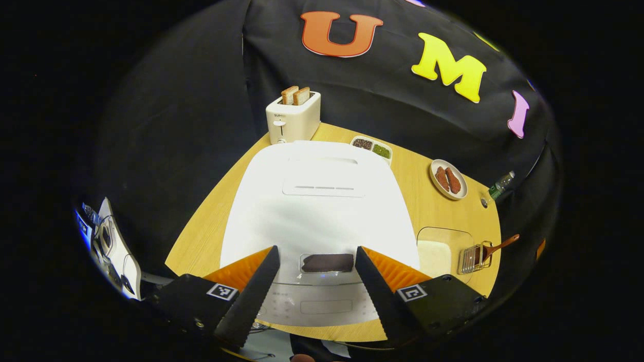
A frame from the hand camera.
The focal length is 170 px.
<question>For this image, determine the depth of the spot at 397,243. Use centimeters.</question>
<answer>roughly 15.4 cm</answer>
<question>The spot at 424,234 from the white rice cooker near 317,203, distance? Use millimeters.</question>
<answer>roughly 321 mm</answer>
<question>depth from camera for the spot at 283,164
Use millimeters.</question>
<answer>roughly 219 mm</answer>
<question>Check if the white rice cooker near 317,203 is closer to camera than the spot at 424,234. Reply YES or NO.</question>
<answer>YES</answer>
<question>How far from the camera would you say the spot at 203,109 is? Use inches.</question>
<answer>roughly 19.2 in</answer>
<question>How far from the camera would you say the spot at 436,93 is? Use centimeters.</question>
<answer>roughly 42.7 cm</answer>
